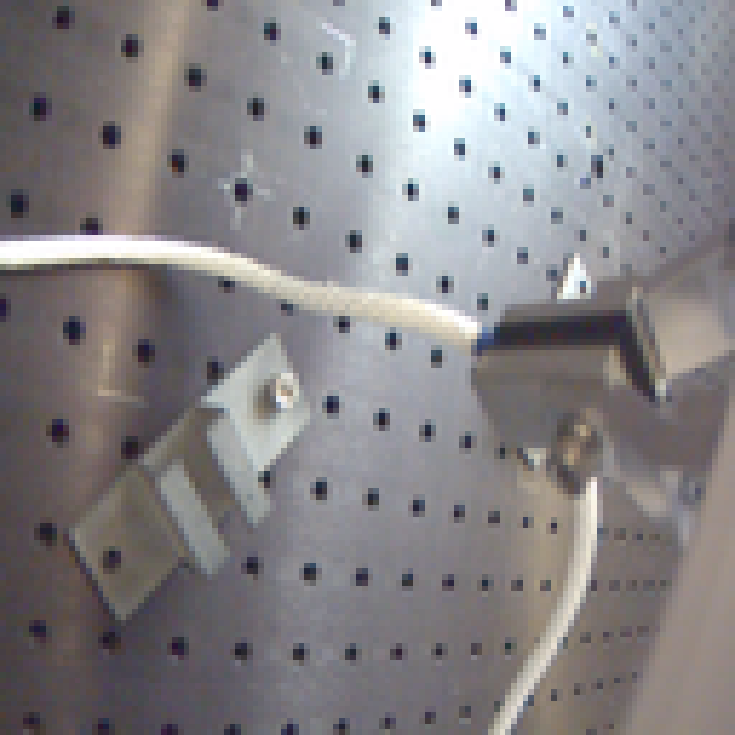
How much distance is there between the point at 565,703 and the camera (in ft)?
1.089

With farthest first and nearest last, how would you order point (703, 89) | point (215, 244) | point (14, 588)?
point (703, 89), point (215, 244), point (14, 588)

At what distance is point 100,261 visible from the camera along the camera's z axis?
0.588 ft

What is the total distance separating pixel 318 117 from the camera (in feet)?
0.743

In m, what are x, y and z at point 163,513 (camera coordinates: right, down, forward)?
(-0.065, 0.033, 0.179)

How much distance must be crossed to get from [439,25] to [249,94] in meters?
0.104

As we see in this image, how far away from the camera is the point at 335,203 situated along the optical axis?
232 mm

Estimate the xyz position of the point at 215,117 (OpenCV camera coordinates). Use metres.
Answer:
(-0.056, -0.068, 0.202)

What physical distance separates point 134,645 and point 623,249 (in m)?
0.321

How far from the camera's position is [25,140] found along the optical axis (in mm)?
163

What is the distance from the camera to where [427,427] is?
0.270 meters

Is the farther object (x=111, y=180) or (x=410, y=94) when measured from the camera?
(x=410, y=94)

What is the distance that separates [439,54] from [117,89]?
0.148m

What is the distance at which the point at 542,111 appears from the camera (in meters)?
0.308

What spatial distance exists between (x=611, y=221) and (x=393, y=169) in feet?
0.564

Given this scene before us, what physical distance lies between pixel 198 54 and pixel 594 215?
0.240 meters

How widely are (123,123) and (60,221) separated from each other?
0.033 metres

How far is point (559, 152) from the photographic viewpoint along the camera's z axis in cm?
31.7

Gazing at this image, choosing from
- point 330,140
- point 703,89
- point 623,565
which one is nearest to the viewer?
point 330,140

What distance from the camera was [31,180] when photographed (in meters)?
0.165

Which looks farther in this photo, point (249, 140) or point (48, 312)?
point (249, 140)

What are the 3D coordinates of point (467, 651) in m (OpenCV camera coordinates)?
(0.046, 0.102, 0.280)
